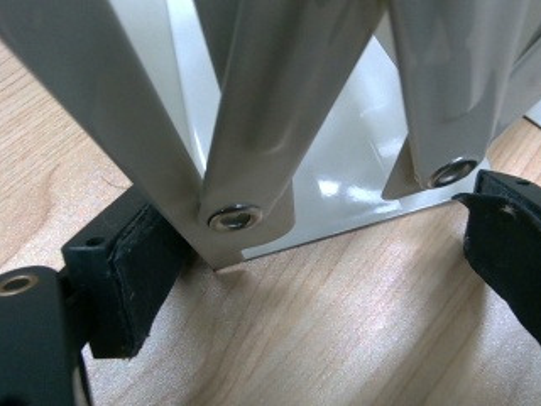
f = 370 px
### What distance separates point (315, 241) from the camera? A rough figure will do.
I'd say 10cm.

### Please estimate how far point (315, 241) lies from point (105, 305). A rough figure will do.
5cm or so.

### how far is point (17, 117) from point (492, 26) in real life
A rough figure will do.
14cm

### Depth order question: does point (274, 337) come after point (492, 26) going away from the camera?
yes

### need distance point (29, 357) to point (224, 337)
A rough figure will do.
It's about 5cm.

